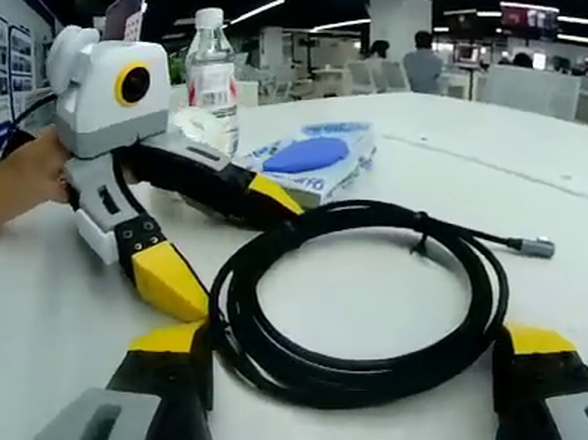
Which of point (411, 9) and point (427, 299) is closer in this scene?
point (427, 299)

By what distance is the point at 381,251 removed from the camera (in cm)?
19.1

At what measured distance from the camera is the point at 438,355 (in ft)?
0.337

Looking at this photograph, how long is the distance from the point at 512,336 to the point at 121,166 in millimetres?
234

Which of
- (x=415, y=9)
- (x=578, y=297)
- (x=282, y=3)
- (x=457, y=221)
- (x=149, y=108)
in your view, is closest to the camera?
(x=578, y=297)

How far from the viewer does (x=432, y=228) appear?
0.177m

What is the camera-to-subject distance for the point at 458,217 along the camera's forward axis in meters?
0.217

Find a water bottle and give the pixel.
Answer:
[209, 64]

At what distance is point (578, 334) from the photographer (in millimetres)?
100

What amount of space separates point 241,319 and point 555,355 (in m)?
0.124

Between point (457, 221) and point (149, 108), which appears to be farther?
point (457, 221)

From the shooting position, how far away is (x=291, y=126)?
1.836 feet

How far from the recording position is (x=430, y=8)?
4.010 meters

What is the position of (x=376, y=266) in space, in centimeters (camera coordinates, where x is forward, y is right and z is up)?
(17.8, 4.7, -2.7)

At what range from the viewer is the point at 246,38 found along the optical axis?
16.279ft

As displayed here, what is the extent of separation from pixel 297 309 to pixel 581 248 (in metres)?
0.198

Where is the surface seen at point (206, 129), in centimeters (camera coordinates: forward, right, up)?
(28.2, -8.4, 8.3)

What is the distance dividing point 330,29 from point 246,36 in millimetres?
1505

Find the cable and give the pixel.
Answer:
[355, 296]

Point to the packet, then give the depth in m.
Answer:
(311, 157), 0.313 m
